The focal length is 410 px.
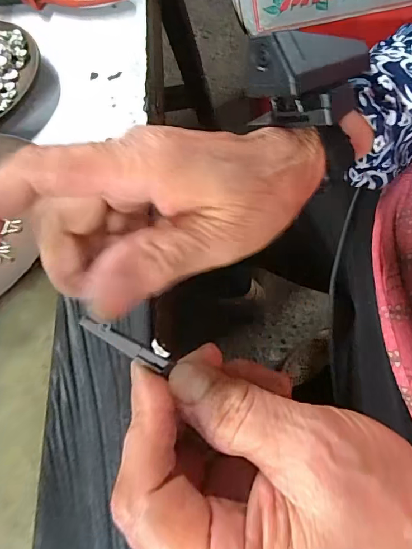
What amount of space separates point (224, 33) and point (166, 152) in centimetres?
118.5

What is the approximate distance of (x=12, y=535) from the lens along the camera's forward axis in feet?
0.786

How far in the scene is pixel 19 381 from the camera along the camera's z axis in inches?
10.09

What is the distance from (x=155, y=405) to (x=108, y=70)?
0.806ft

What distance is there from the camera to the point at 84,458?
231mm

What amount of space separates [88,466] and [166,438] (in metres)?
0.084

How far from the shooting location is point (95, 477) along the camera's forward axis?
0.749ft

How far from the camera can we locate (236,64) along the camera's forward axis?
42.45 inches

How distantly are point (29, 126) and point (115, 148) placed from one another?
0.611 ft

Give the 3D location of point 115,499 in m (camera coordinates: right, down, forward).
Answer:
(-0.023, 0.059, 0.153)

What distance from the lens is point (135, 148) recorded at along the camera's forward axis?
0.144 meters

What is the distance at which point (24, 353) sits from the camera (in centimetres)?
25.8

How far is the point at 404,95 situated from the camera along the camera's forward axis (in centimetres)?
22.0

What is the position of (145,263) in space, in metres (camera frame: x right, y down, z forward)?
(-0.018, -0.008, 0.149)

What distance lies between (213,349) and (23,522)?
0.119m

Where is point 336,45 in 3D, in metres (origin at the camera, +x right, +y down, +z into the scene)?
(0.064, -0.114, 0.173)

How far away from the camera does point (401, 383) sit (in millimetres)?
308

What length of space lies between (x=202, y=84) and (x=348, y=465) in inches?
28.96
